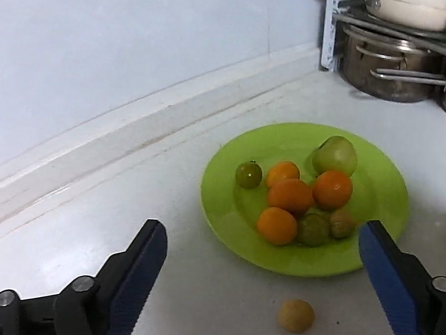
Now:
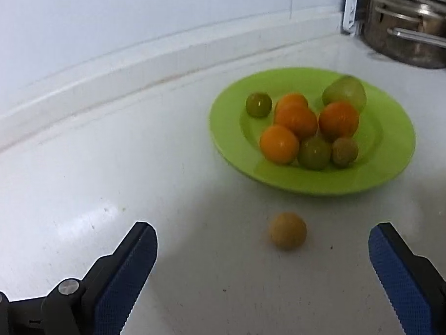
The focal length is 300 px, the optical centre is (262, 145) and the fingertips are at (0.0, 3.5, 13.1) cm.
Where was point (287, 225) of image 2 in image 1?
[294, 310]
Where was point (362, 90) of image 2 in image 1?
[352, 149]
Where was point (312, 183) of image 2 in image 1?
[314, 265]
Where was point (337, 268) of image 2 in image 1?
out of view
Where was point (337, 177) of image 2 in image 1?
[337, 250]
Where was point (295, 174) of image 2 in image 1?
[295, 256]
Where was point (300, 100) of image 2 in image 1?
[291, 171]
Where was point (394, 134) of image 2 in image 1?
[385, 190]
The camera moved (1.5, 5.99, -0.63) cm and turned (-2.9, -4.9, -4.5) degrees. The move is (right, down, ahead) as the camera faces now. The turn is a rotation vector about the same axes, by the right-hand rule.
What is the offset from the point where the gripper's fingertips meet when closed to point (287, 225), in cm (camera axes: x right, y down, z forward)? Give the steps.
Match in image 1: (294, 310)
Lens distortion: too large to triangulate
Estimated depth ≈ 20.7 cm
Right of the camera ≈ 1.8 cm
Down from the camera ≈ 5.7 cm
From the fingertips = (right, down, depth) − fingertips = (1.8, 5.7, 20.7) − (0.0, 3.5, 13.1) = (1.8, 2.2, 7.6) cm
Between the fingers? no
